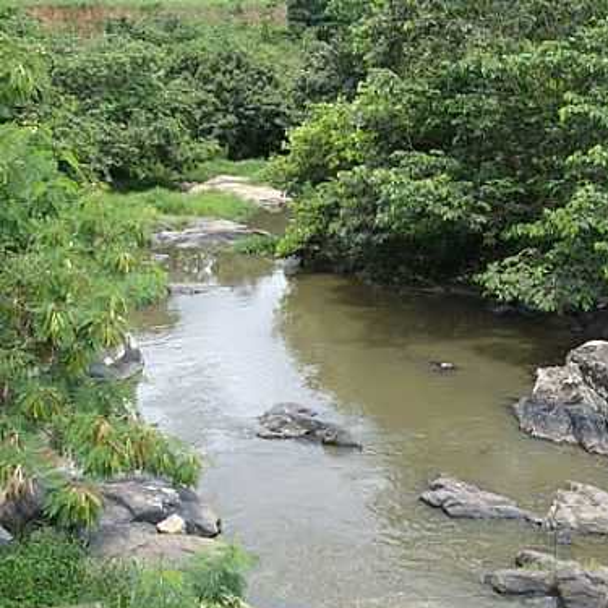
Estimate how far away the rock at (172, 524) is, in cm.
1117.2
